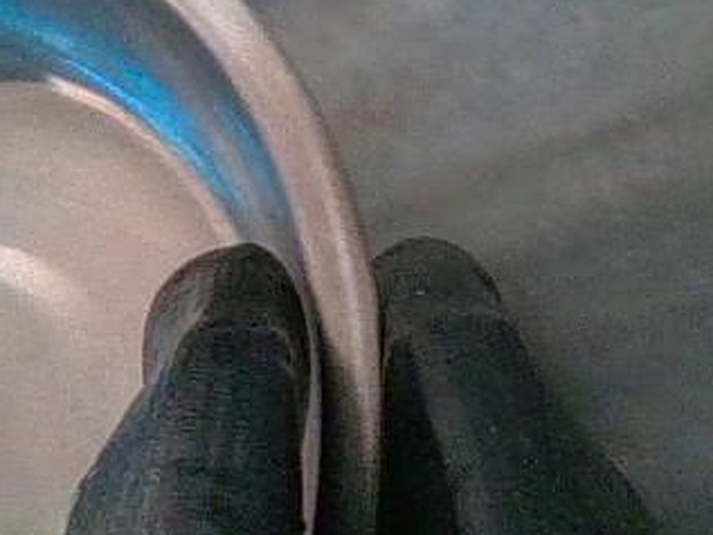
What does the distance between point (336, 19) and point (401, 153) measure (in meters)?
0.022

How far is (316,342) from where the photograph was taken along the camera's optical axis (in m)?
0.084

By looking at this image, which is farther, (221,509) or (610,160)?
(610,160)

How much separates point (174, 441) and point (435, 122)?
0.053m

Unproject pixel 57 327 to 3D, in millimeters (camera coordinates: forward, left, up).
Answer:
(130, 44, -9)

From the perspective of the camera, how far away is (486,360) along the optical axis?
7.4 centimetres

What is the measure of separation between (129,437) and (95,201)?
2.83 inches

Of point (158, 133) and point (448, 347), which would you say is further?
point (158, 133)

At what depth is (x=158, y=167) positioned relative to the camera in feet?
0.417

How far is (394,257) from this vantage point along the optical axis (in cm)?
9.1

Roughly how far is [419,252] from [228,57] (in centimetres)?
3.1

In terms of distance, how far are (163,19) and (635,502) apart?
74 millimetres

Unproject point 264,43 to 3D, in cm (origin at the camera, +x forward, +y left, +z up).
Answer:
(10.1, 1.1, 2.5)

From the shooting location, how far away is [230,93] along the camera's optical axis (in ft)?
0.330

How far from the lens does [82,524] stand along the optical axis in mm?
61

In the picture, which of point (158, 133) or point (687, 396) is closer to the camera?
point (687, 396)

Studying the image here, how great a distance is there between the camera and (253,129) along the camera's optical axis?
0.097 m

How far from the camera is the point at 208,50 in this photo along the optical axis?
101mm

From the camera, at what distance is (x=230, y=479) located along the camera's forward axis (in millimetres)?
61

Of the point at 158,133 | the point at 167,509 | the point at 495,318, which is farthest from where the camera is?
the point at 158,133

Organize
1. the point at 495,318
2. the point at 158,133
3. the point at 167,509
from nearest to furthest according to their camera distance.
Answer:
1. the point at 167,509
2. the point at 495,318
3. the point at 158,133

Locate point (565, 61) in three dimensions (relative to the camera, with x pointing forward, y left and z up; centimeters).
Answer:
(10.3, -2.3, 2.3)
